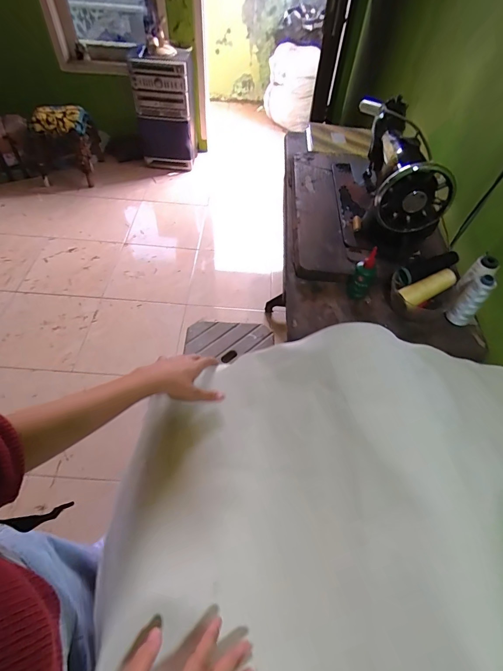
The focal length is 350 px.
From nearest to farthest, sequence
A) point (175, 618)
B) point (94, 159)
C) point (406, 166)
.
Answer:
point (175, 618), point (406, 166), point (94, 159)

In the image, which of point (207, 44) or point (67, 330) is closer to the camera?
point (67, 330)

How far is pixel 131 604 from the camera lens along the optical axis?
403mm

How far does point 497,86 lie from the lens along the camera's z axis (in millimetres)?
807

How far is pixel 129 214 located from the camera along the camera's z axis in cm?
194.9

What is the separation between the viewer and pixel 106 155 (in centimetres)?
218.4

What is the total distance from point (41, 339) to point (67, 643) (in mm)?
1315

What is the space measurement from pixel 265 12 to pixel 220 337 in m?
2.170

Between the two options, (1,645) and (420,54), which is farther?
(420,54)

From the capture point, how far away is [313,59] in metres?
2.145

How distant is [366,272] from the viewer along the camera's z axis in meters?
0.682

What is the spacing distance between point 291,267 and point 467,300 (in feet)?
1.148

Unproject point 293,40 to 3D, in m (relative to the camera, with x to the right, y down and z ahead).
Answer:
(0.244, -1.724, 2.046)

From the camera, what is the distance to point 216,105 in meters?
2.489

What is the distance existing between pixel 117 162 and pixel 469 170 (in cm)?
199.9

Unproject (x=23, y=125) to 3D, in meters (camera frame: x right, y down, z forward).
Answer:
(-1.208, -1.113, 1.857)

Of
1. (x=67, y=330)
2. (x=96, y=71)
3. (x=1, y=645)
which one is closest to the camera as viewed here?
(x=1, y=645)

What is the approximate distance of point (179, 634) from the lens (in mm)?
385

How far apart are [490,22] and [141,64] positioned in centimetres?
152.0

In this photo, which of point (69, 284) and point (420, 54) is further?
point (69, 284)

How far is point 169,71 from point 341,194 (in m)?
1.364

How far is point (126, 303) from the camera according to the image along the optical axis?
5.194ft

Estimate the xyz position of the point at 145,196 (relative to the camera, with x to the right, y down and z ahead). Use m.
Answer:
(-0.646, -0.852, 2.141)
